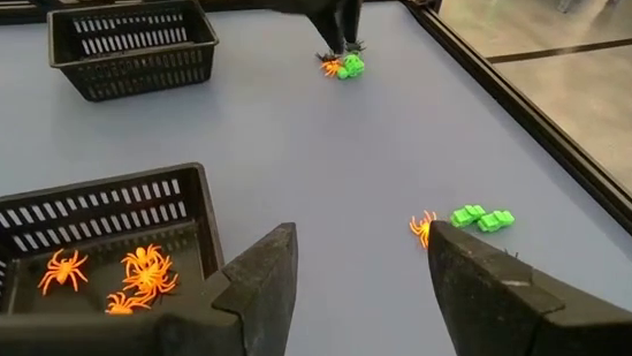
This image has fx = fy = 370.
Prompt: How long is a straight line from the fingertips to the orange spider at x=62, y=271, in cm? Just the number.
Response: 24.9

